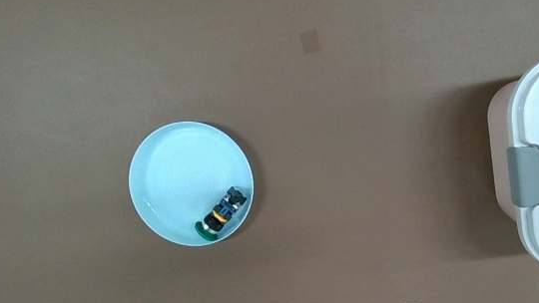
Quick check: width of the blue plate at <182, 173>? 18.8 cm
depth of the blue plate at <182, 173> 57.7 cm
